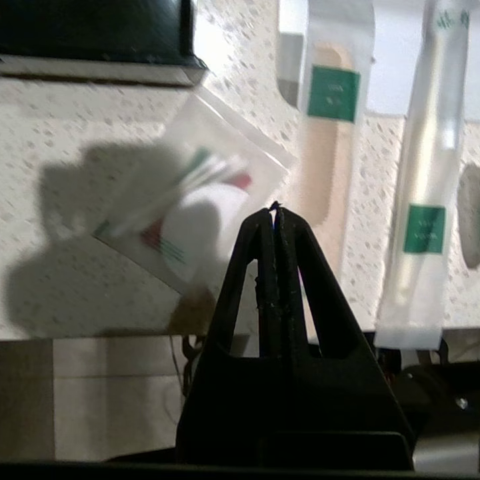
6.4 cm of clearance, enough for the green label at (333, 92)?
Yep
